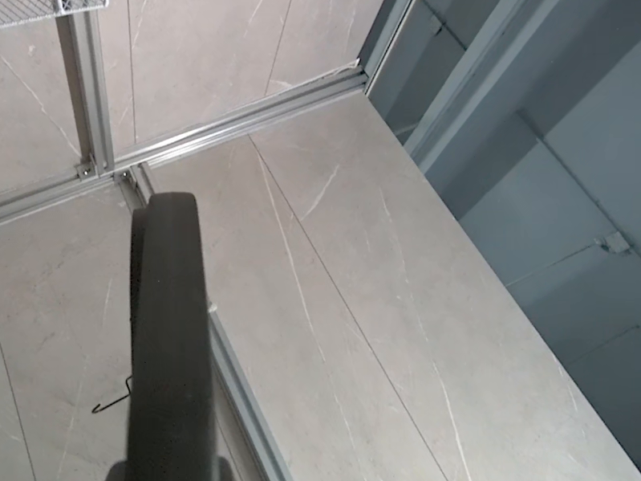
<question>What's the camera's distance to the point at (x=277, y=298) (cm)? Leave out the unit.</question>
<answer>85.8</answer>
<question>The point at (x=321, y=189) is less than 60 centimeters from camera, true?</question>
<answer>no</answer>
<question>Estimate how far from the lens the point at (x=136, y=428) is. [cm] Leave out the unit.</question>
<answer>6.6</answer>
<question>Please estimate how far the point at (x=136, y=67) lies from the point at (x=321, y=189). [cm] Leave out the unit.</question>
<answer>38.2</answer>
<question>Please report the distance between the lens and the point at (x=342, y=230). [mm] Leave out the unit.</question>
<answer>938</answer>
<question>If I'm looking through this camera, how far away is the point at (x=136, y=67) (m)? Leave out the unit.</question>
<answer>0.712</answer>
